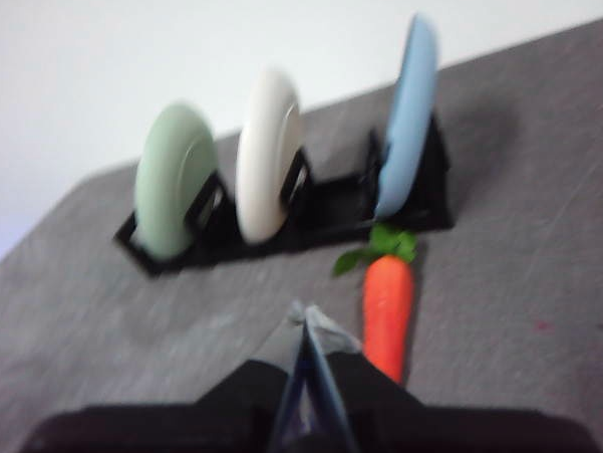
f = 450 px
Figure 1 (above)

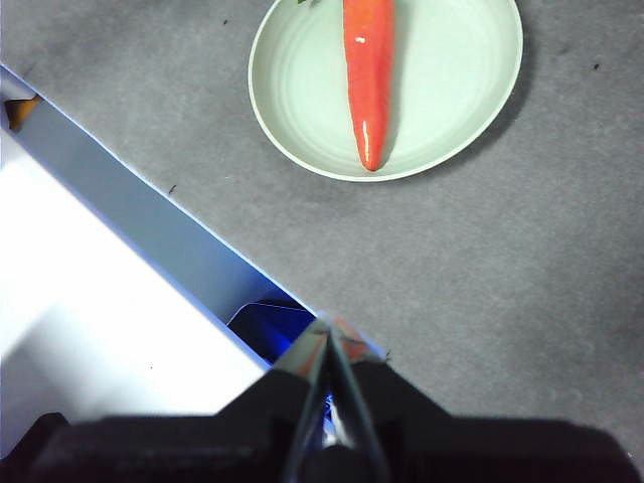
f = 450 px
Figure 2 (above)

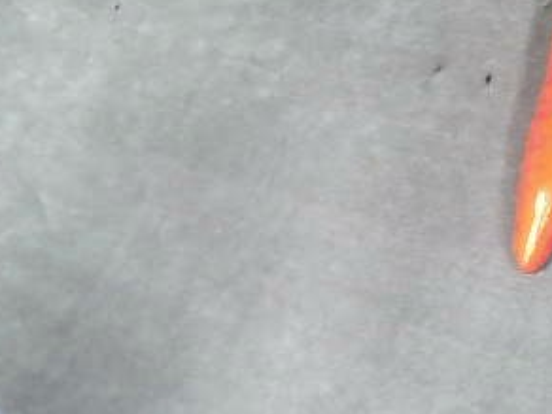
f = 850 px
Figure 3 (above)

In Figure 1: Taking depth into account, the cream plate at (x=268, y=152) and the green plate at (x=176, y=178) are 12.7 centimeters apart.
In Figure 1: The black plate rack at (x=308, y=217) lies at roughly 54.3 centimeters from the camera.
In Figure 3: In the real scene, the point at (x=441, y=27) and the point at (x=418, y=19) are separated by 1.2 centimeters, point to point.
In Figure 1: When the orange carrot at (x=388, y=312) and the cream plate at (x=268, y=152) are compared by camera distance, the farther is the cream plate.
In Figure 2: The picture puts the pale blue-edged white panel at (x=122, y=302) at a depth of 36.0 centimeters.
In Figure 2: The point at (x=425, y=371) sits 29.2 centimeters from the camera.
